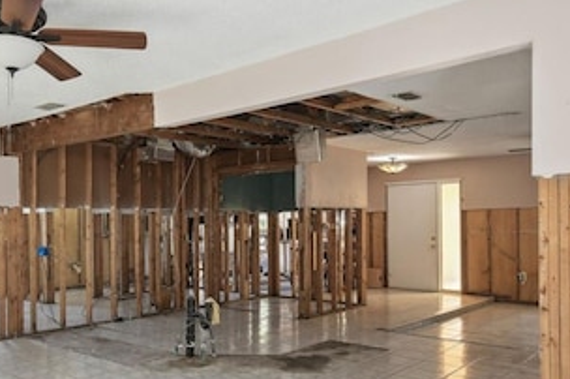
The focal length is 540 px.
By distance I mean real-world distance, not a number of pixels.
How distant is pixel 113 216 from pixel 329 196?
3616mm

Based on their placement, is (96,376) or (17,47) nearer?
(17,47)

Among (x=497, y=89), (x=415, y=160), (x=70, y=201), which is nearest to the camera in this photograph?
(x=497, y=89)

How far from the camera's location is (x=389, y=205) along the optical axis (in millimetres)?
13463

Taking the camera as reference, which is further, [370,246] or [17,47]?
[370,246]

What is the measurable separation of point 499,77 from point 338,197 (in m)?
4.38

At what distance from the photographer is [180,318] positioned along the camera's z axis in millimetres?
8656

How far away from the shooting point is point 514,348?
7.24 m

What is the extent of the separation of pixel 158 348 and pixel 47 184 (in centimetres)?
301

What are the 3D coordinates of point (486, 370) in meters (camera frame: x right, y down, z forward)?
(2.01, 1.90, 6.06)

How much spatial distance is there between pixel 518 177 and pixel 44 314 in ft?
30.9

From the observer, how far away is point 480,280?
39.4 ft

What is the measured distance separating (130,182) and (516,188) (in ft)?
25.0

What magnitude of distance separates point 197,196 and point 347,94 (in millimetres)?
4521

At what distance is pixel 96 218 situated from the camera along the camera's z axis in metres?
11.6

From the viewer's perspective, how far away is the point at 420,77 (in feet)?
17.8

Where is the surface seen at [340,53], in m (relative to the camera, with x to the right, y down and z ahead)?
(0.37, -1.01, 4.37)

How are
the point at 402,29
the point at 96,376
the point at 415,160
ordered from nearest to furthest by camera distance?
the point at 402,29 < the point at 96,376 < the point at 415,160

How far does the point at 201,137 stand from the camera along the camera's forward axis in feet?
26.7

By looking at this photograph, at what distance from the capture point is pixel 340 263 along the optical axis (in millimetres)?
9997

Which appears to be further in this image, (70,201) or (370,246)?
(370,246)

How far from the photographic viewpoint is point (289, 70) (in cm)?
468

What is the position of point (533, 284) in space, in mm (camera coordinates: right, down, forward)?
(4560, 1866, 11500)
